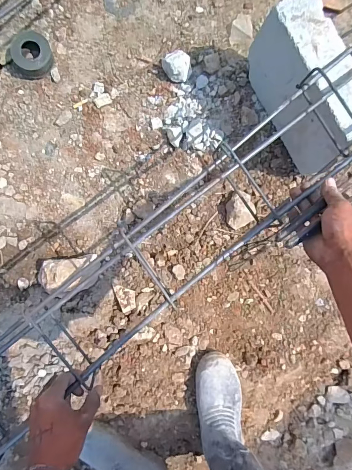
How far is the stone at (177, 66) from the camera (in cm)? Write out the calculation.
Endpoints: (177, 49), (177, 83)
Physical size ~ 7.3 cm
Apparent size = 83 - 49 = 34 px
Focal length ~ 330 px
Depth = focal length * physical size / apparent size = 330 * 7.3 / 34 = 70.9 cm
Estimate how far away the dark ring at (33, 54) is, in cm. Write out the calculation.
Endpoints: (30, 29), (30, 79)
Physical size ~ 10.9 cm
Apparent size = 79 - 29 = 50 px
Depth = focal length * physical size / apparent size = 330 * 10.9 / 50 = 71.9 cm
